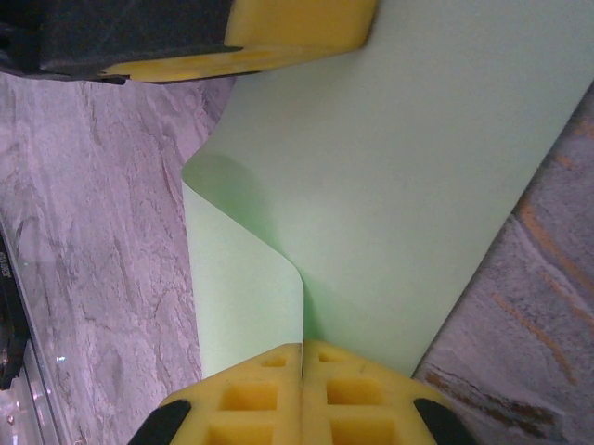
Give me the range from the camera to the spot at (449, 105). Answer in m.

0.076 m

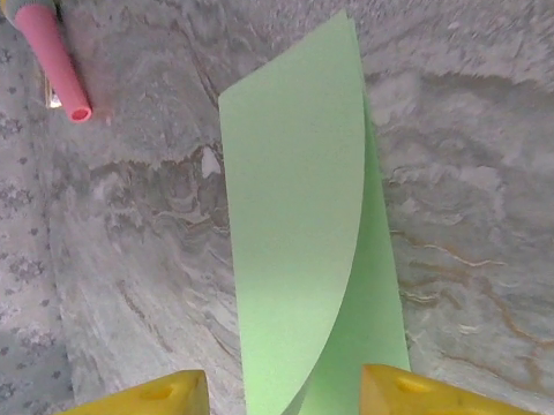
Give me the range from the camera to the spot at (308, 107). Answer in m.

0.193 m

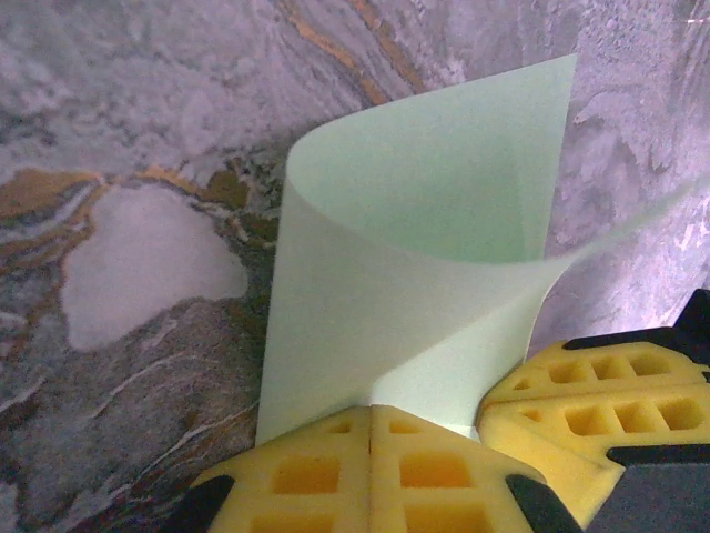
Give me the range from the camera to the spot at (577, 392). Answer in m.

0.128 m

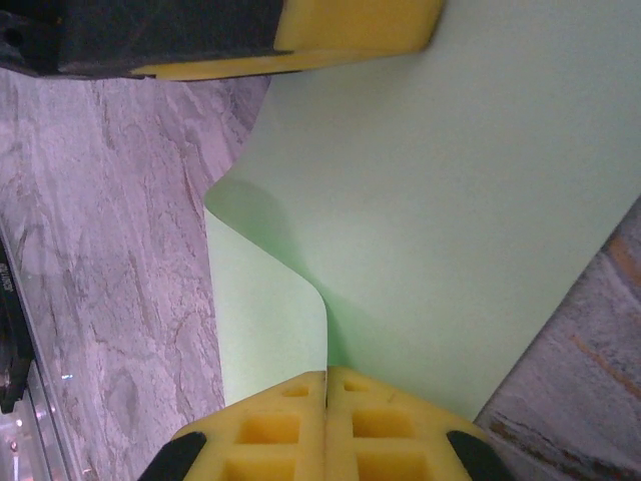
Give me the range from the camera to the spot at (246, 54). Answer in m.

0.063 m

